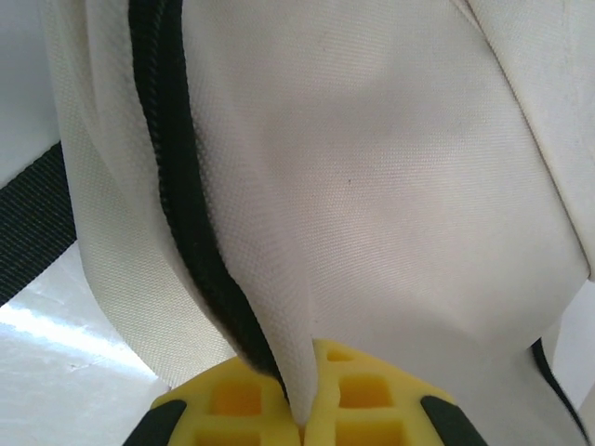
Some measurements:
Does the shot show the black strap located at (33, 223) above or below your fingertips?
above
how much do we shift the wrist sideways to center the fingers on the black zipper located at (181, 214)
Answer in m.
0.021 m left
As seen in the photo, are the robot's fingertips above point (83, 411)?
yes
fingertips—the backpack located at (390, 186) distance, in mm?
101 mm
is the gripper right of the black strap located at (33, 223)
yes
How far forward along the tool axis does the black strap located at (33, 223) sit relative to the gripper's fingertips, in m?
0.032 m
